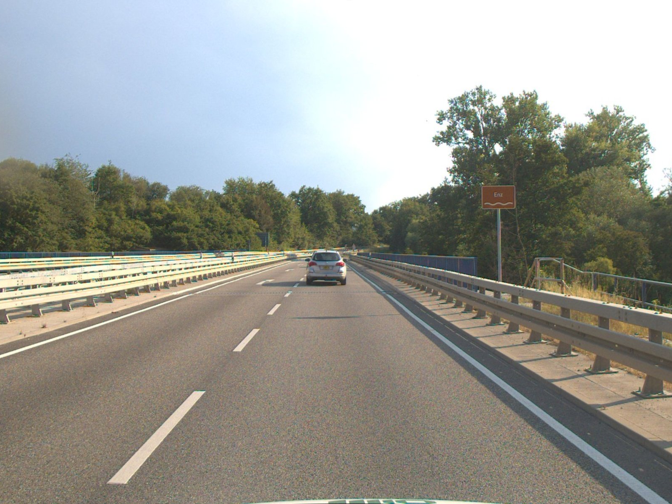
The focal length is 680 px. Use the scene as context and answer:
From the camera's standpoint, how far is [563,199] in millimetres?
60326

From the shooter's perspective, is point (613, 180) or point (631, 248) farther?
point (613, 180)

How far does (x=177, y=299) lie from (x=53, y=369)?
12067 mm

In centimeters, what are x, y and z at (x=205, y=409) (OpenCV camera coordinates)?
(-122, 140, 637)

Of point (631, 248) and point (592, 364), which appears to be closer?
point (592, 364)

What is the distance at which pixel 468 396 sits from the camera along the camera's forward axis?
280 inches

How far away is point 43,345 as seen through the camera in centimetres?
1068

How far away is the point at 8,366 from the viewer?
8.73 metres

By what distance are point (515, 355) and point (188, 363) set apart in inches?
177

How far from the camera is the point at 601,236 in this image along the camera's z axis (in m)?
61.5

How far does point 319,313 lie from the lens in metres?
16.5

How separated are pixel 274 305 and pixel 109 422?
1228cm

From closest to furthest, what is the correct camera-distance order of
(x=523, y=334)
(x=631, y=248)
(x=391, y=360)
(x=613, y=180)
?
(x=391, y=360)
(x=523, y=334)
(x=631, y=248)
(x=613, y=180)

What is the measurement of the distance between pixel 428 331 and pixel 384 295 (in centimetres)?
955

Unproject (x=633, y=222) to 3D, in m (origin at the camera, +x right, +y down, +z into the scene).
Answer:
(31.33, -2.94, 70.98)

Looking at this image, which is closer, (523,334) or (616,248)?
(523,334)

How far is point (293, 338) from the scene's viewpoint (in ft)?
38.2

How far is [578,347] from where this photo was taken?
9.83 metres

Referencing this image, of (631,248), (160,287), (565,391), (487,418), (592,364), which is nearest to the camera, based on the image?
(487,418)

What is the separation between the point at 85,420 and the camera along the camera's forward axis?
5954 millimetres

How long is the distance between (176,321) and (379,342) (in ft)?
16.5

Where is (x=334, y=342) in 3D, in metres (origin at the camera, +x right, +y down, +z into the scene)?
(-0.01, 1.42, 11.11)

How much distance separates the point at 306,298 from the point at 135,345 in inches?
414
